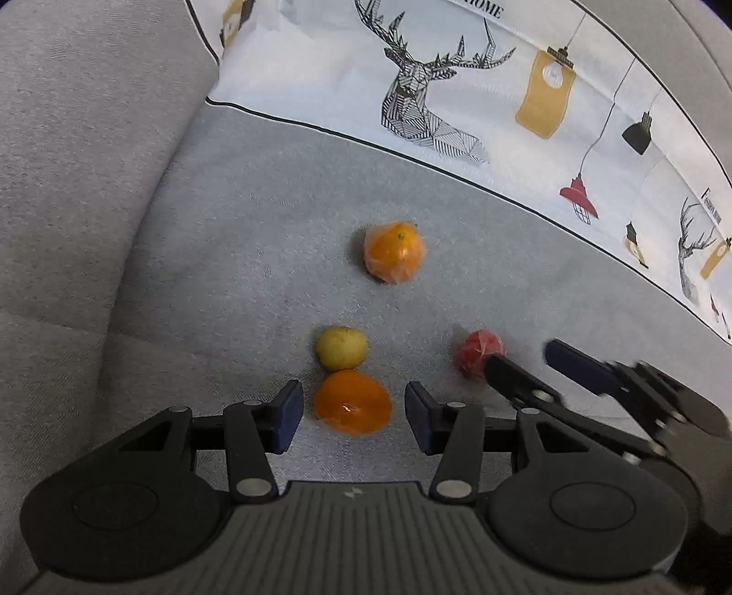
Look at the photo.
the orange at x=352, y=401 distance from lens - 0.151 m
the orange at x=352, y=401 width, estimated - 0.036 m
